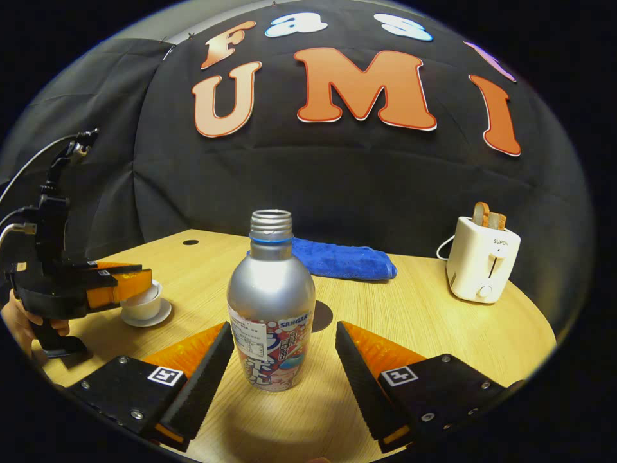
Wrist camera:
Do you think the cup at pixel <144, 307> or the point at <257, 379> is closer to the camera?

The point at <257, 379> is nearer.

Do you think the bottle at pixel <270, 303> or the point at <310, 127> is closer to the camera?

The bottle at pixel <270, 303> is nearer.

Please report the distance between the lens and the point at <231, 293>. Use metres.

Roughly 0.12m.

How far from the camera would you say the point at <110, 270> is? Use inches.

6in, roughly.

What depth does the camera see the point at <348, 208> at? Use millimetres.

The camera is 513mm from the point at <348, 208>.

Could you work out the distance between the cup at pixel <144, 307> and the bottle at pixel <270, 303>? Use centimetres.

Straight line: 22cm.

